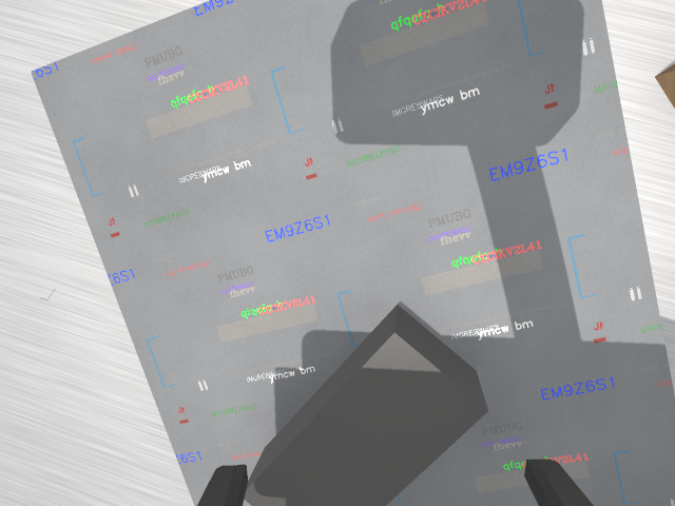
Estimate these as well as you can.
> Depth estimate for the block near (371, 423), please.
Approx. 132mm
> Depth estimate for the book near (367, 207), please.
Approx. 144mm
> Depth estimate for the spot at (373, 52), please.
Approx. 135mm
> Depth estimate for the spot at (11, 18), please.
Approx. 184mm
> Depth estimate for the spot at (122, 229), please.
Approx. 158mm
> Depth estimate for the spot at (591, 139), please.
Approx. 130mm
> Along the viewing direction, how far away is the spot at (571, 177)?
Approx. 133mm
